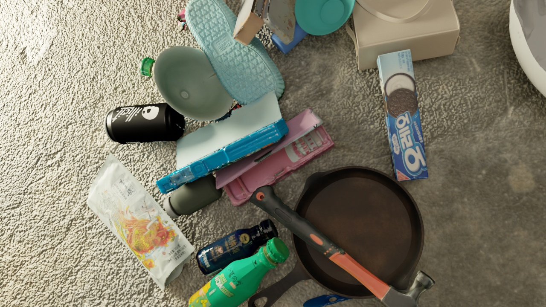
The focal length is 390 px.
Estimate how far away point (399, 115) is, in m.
0.67
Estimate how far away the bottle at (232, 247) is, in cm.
74.3
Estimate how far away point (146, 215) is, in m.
0.76
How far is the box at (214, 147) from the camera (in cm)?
73.8
